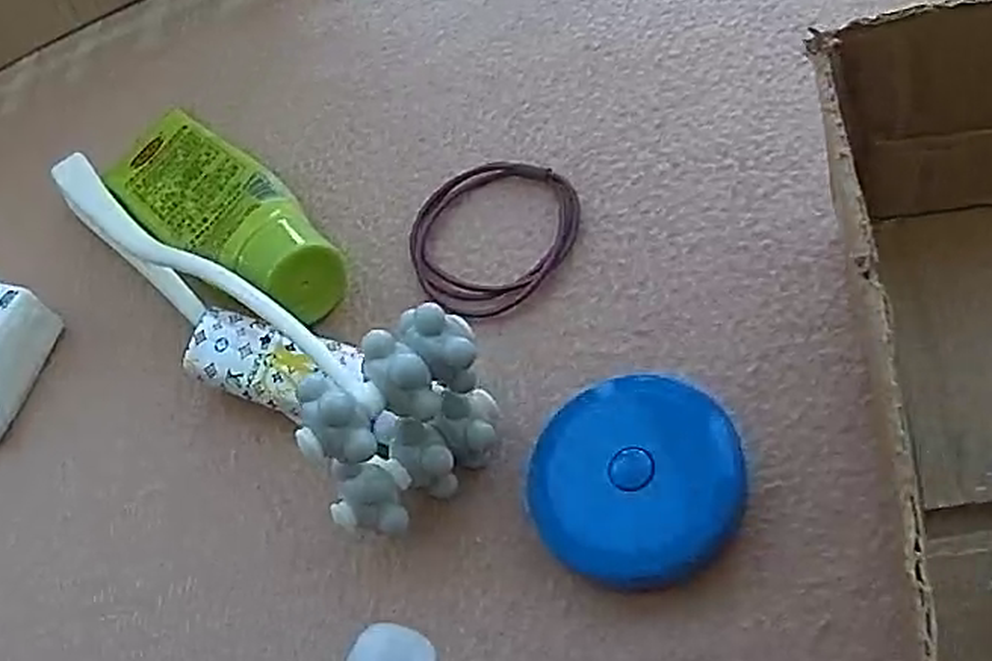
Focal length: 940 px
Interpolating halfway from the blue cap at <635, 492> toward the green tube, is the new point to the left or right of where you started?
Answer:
left
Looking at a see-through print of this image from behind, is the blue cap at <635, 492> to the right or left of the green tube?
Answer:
left
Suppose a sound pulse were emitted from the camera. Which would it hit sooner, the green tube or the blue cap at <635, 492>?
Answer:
the blue cap
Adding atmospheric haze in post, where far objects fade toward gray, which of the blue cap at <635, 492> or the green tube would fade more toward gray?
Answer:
the green tube
